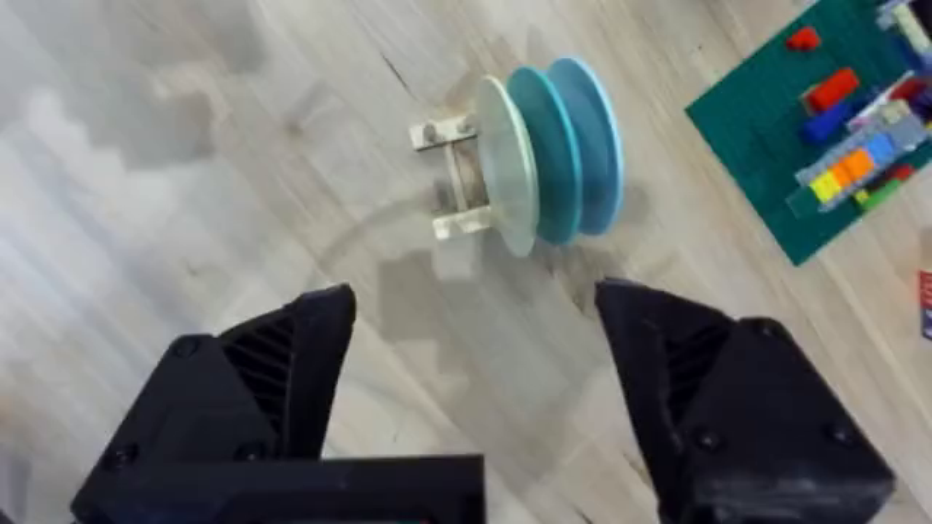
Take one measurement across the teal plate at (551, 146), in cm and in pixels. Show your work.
Real size ≈ 10.4 cm
Edges: (531, 67), (569, 240)
Size in pixels = √((569 − 531)² + (240 − 67)²) = 177 px
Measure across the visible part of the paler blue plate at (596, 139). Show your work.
Real size ≈ 9.9 cm
Edges: (572, 59), (608, 225)
Size in pixels = √((608 − 572)² + (225 − 59)²) = 170 px
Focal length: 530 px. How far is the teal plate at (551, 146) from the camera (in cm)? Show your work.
Distance from the camera = focal length × real size / size in pixels = 530 × 10.4 / 177 = 31.1 cm
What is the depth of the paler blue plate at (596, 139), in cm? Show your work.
Distance from the camera = focal length × real size / size in pixels = 530 × 9.9 / 170 = 30.9 cm
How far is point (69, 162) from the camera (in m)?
0.379
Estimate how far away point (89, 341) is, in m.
0.399
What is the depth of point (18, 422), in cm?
40.3
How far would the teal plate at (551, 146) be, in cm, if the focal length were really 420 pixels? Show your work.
Distance from the camera = focal length × real size / size in pixels = 420 × 10.4 / 177 = 24.7 cm
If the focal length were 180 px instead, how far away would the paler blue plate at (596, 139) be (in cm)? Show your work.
Distance from the camera = focal length × real size / size in pixels = 180 × 9.9 / 170 = 10.5 cm
